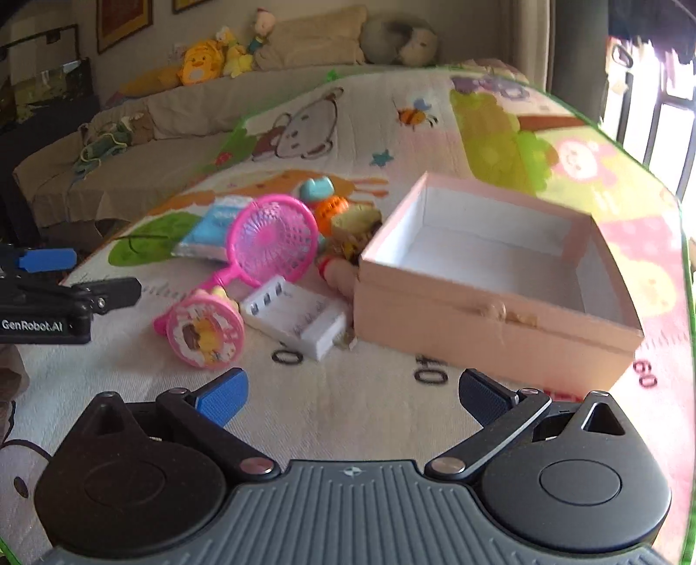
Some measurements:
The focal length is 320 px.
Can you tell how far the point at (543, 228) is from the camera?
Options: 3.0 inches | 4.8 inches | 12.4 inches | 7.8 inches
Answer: 12.4 inches
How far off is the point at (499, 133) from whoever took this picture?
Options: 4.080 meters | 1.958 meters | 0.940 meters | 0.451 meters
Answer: 0.451 meters
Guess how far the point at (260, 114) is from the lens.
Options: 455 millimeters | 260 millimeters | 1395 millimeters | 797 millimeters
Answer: 797 millimeters
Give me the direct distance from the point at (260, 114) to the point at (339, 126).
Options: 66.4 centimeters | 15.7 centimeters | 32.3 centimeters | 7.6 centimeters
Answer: 32.3 centimeters
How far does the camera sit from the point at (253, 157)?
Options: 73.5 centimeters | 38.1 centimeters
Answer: 73.5 centimeters
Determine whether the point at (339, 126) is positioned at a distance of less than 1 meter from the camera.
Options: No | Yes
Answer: Yes
